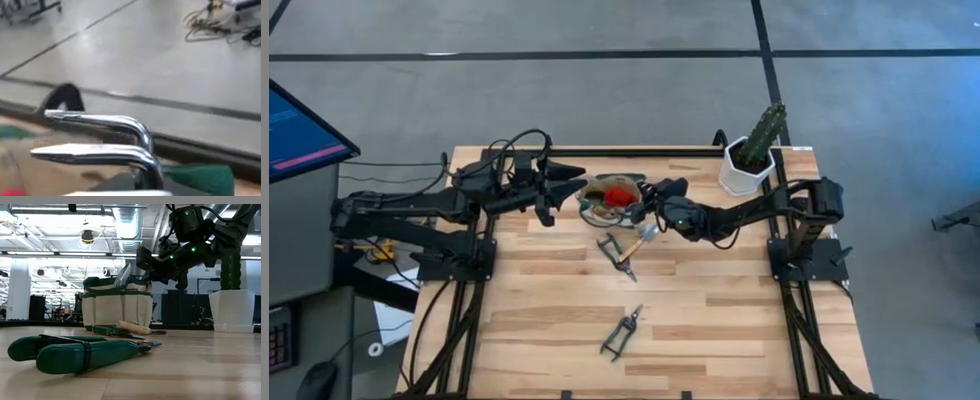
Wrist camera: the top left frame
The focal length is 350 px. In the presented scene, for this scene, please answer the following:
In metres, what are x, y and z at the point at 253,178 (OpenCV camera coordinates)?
(0.109, 0.072, 0.317)

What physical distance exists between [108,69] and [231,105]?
43.30 inches

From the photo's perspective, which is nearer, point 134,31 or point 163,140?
point 163,140

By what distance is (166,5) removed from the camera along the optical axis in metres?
4.096

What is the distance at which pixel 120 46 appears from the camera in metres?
3.256

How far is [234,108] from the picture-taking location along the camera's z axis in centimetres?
205.9

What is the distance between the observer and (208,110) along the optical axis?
209.9cm

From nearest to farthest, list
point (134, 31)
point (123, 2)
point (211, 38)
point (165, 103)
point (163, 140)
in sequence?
point (163, 140), point (165, 103), point (211, 38), point (134, 31), point (123, 2)

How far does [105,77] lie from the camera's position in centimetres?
272.5

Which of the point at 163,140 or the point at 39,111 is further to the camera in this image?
the point at 39,111

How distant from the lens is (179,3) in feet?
13.388

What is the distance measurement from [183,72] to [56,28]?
204.6 cm

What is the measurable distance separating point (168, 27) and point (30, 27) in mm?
1824

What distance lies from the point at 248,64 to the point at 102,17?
2.126m

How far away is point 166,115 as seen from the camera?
84.01 inches

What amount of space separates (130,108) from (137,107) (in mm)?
49

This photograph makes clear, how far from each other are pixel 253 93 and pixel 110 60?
1.281 meters

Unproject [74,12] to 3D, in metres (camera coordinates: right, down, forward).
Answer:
(-0.732, -1.088, 4.574)

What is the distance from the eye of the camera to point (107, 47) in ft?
10.795

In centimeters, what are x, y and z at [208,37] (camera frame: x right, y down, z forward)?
(64.7, -50.3, 307.5)

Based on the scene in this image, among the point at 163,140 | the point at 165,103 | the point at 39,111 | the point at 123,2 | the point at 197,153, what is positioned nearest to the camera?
the point at 197,153

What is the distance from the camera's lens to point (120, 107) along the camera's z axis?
7.565 ft

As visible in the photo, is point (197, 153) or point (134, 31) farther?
point (134, 31)
